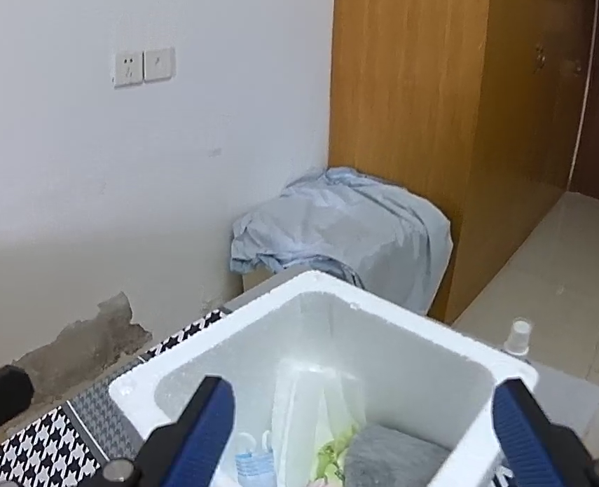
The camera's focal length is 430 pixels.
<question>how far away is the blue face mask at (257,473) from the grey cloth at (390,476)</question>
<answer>8.5 cm</answer>
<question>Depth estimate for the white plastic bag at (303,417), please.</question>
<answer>28.7 cm</answer>
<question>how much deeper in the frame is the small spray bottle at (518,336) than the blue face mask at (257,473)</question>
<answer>6.2 cm</answer>
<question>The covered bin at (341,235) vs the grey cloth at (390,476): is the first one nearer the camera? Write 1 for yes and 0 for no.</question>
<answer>0</answer>
